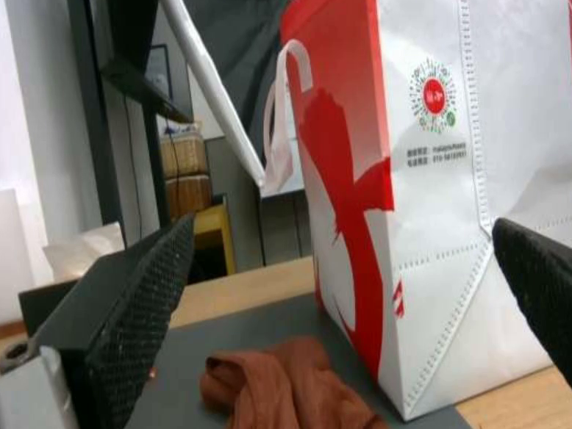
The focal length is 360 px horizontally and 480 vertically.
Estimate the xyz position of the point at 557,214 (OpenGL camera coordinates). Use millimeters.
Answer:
(237, 0, -294)

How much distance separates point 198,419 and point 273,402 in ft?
0.345

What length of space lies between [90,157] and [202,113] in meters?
1.773

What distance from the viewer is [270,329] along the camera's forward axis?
52.5 centimetres

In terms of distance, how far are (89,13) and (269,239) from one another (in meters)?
1.989

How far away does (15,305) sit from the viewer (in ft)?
2.666

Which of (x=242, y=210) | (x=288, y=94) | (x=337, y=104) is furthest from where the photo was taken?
(x=242, y=210)

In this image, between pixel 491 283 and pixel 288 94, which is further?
pixel 288 94

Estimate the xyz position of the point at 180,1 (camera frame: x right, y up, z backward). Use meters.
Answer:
(-0.282, 0.432, -0.979)

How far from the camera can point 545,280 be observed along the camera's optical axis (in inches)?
3.62

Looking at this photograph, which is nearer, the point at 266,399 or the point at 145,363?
the point at 145,363

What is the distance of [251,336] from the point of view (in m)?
0.514

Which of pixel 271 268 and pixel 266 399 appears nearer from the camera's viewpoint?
pixel 266 399

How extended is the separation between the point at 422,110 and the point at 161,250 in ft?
0.743

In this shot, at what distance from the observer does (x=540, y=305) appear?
9.5 centimetres

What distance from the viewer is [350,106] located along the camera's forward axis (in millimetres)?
292

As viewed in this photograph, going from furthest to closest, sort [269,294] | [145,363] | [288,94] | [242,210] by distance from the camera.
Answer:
[242,210] → [269,294] → [288,94] → [145,363]

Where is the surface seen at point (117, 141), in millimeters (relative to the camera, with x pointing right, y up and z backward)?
(-481, 158, -1060)

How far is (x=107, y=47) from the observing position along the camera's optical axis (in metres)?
0.807

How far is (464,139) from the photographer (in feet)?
0.907

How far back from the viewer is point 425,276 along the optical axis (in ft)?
0.888

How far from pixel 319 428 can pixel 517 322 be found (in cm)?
18.0

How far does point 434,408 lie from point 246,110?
2.891ft
